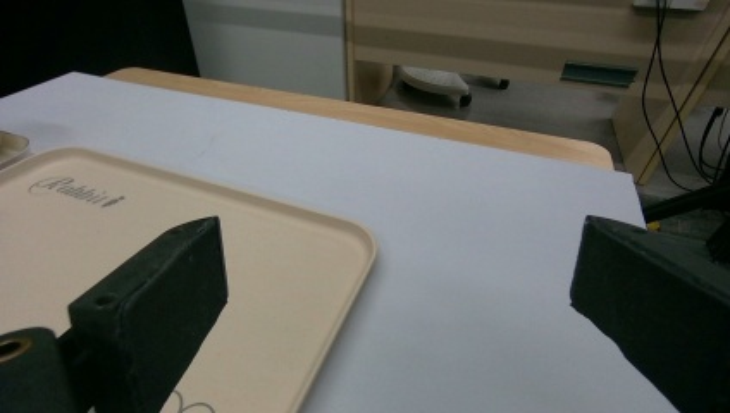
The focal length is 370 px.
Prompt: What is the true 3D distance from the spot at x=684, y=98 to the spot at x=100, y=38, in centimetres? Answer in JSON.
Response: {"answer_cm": 174.1}

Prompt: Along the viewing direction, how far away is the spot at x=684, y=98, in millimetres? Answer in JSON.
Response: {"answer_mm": 1133}

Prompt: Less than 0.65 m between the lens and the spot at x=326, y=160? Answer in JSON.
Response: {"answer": true}

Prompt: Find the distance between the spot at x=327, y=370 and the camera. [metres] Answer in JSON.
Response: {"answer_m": 0.222}

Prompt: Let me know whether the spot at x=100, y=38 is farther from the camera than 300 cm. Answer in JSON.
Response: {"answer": false}

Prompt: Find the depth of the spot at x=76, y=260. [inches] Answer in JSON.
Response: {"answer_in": 11.2}

